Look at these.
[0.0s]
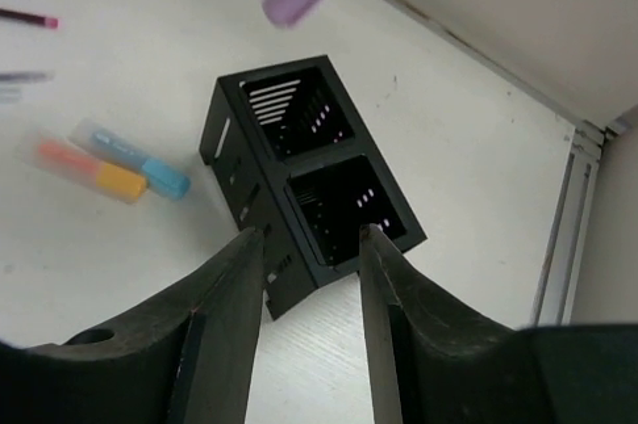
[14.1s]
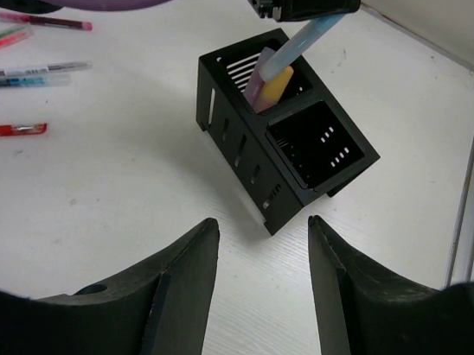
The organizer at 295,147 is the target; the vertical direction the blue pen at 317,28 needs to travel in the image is down.
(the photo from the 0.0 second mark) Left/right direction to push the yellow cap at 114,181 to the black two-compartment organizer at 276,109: right.
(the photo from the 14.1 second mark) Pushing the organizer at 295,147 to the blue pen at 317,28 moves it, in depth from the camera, closer
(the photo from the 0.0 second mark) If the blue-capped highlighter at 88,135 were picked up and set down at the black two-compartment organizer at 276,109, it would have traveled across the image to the right.
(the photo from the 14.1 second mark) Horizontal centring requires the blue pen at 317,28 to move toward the left.
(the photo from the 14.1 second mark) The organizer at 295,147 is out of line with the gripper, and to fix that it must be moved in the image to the left.
